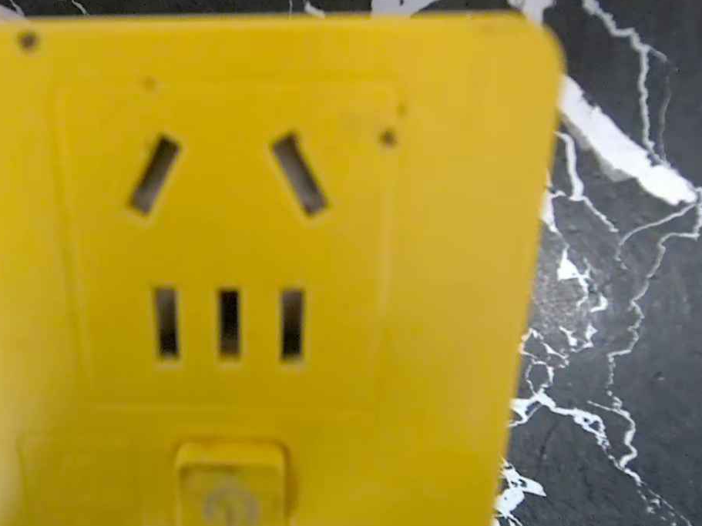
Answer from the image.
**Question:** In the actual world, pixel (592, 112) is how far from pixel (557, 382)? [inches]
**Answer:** 3.2 inches.

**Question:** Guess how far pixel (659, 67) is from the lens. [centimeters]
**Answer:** 13.9 centimeters.

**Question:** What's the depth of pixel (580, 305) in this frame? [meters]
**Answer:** 0.170 meters.

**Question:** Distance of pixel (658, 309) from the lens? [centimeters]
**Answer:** 16.8 centimeters.

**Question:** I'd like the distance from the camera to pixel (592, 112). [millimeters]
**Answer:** 145 millimeters.

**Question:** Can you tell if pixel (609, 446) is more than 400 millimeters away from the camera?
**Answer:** No.

